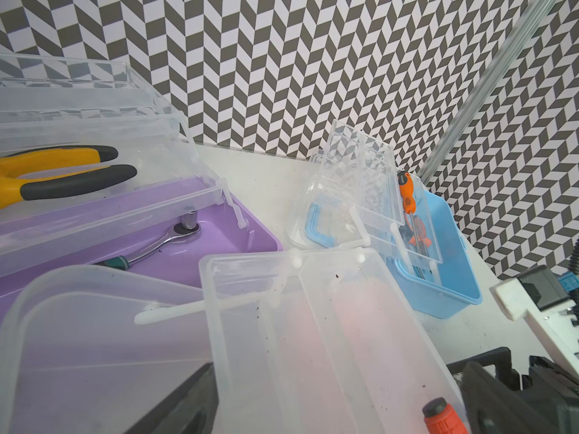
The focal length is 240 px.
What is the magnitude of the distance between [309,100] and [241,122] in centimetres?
15.7

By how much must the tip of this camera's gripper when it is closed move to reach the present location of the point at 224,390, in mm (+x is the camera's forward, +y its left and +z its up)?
(3, 38, -9)

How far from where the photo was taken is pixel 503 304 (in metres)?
0.179

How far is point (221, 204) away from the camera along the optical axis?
336 millimetres

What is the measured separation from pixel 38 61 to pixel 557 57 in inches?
38.87

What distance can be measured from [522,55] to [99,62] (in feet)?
3.006

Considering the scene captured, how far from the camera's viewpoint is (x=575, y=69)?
46.1 cm

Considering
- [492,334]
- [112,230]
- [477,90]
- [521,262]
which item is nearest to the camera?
[112,230]

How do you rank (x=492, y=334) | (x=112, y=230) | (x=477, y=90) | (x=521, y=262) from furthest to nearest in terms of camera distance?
1. (x=477, y=90)
2. (x=521, y=262)
3. (x=492, y=334)
4. (x=112, y=230)

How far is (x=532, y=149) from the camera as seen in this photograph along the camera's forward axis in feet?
1.714

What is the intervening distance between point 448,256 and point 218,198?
1.386 feet

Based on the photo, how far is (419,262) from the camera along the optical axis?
1.083ft

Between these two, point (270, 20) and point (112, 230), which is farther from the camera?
point (270, 20)

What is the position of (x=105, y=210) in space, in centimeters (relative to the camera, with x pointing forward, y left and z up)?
(26.8, 17.8, 0.5)

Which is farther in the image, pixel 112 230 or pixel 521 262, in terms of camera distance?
pixel 521 262

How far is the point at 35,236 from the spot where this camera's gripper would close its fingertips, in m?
0.243

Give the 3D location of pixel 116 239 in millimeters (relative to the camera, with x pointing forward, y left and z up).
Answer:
(314, 198, -26)

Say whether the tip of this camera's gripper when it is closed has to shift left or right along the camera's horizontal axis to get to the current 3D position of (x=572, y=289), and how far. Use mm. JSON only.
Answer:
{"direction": "right", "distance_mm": 225}

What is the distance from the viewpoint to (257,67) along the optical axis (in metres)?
0.478

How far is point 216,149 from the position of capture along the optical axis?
1.700ft

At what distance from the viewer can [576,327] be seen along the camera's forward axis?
0.163 meters

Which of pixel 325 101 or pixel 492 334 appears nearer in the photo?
pixel 492 334

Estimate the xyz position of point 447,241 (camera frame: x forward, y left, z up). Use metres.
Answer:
(0.455, -0.323, -0.047)

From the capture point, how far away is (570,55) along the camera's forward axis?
0.472m

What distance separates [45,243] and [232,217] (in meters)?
0.164

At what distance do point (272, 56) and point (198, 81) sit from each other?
141 mm

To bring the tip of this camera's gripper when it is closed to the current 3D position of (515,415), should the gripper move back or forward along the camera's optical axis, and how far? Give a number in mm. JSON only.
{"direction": "back", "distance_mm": 40}
